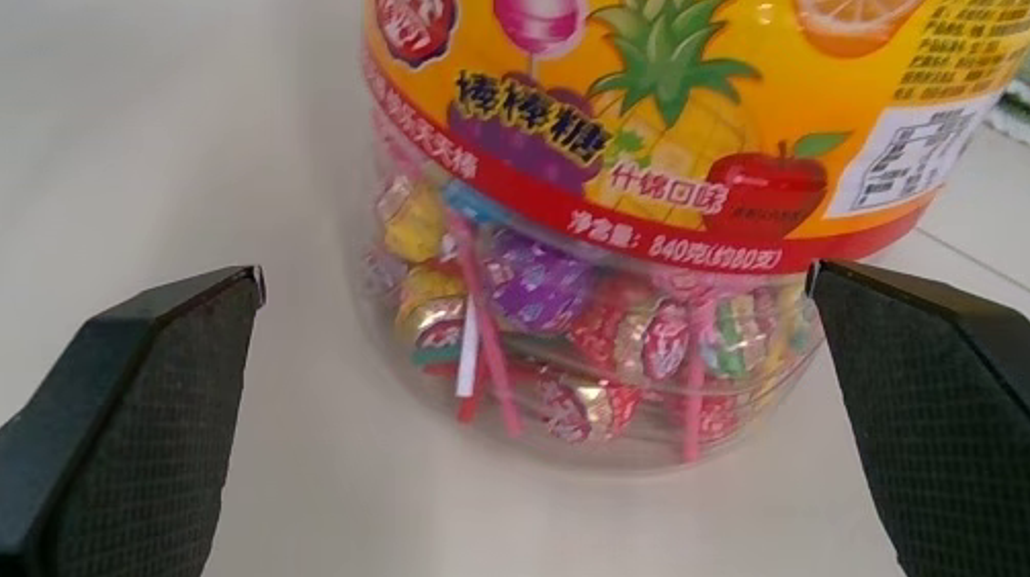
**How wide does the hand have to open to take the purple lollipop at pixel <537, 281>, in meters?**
approx. 0.020 meters

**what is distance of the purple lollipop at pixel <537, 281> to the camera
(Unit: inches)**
approx. 6.0 inches

